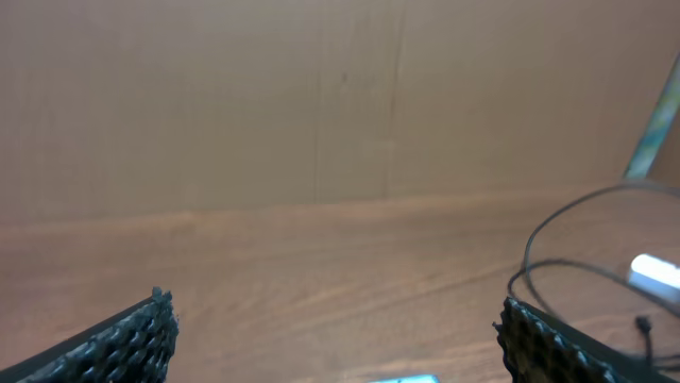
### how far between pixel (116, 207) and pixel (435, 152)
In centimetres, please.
59 centimetres

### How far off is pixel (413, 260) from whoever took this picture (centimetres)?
51 centimetres

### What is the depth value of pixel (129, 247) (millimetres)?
505 millimetres

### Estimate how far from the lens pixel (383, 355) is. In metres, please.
0.36 metres

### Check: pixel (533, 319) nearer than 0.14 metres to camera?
Yes

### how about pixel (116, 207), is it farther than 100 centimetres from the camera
No

